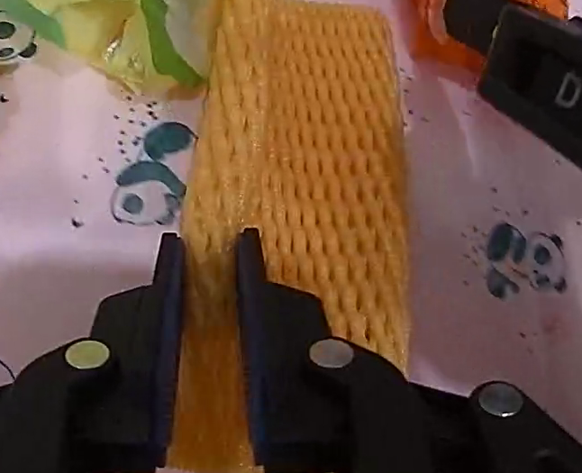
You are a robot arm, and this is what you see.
* **the spot at 40,29 distance from viewpoint (centimeters):** 14
* **the spot at 295,59 camera depth (centimeters):** 15
* **line length the spot at 295,59 to the spot at 494,256 (centimeters):** 9
* **point-to-point distance the spot at 40,29–the spot at 43,178 (centimeters):** 5
* **greater camera distance (the spot at 109,286, the spot at 249,307):** spot at 109,286
